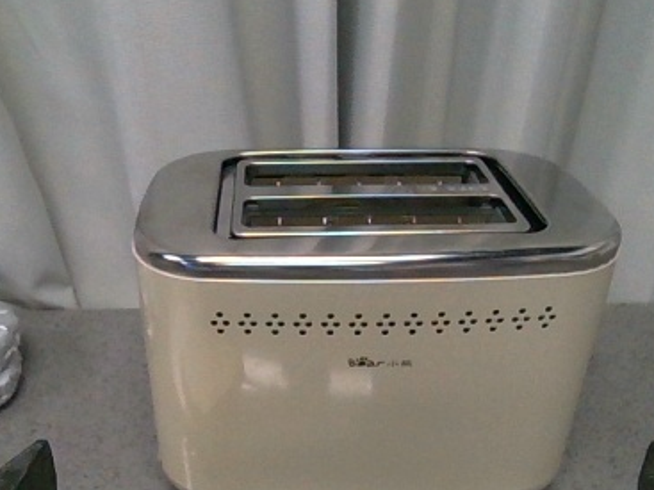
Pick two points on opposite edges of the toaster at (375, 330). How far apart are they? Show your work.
Physical span ≈ 23.4 cm
Opposite edges: (145, 330), (596, 330)
Span in the image = 596 - 145 = 451 px
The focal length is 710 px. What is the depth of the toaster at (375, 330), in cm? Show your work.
Depth = focal length × physical span / span in the image = 710 × 23.4 / 451 = 36.8 cm
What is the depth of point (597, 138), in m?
0.607
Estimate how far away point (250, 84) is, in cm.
55.9
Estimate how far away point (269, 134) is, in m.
0.588
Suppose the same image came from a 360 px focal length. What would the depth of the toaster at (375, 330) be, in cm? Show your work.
Depth = focal length × physical span / span in the image = 360 × 23.4 / 451 = 18.7 cm
